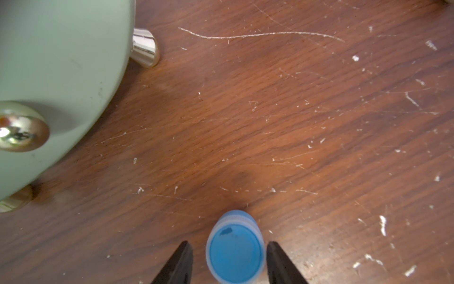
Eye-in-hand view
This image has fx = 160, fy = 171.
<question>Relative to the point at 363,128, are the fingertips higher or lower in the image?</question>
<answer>lower</answer>
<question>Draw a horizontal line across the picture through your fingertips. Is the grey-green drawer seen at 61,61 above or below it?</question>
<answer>above</answer>
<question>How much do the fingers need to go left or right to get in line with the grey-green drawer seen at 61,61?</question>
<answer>8.5 centimetres left</answer>
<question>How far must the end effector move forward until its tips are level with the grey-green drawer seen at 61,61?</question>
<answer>3.1 centimetres</answer>
